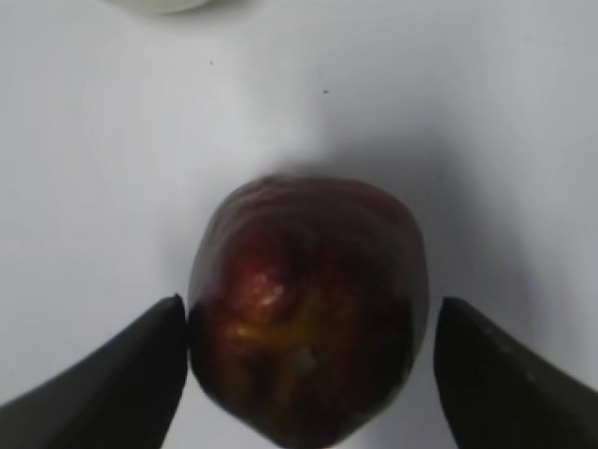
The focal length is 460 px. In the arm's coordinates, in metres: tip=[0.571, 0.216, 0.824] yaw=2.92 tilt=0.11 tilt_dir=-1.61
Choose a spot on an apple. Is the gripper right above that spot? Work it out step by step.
Apple: at (308, 303)
Going straight down, the gripper lands at: (310, 335)
Gap right in the image ~ 0.000 m
Gap up in the image ~ 0.020 m
Image right, in the arm's axes = (cos(yaw), sin(yaw)) = (cos(2.92), sin(2.92)) = (-0.976, 0.220)
Image up, in the arm's axes = (-sin(yaw), cos(yaw)) = (-0.220, -0.976)
Move = gap right * image right + gap up * image up = 0.000 * (-0.976, 0.220) + 0.020 * (-0.220, -0.976) = (-0.004, -0.020) m
Target = tip + move = (0.571, 0.216) + (-0.004, -0.020) = (0.567, 0.196) m
Length of the move = sqrt((-0.004)**2 + (-0.020)**2) = 0.02040 m
Lined up (within 0.02 m)? 0.02040 >= 0.02, so no
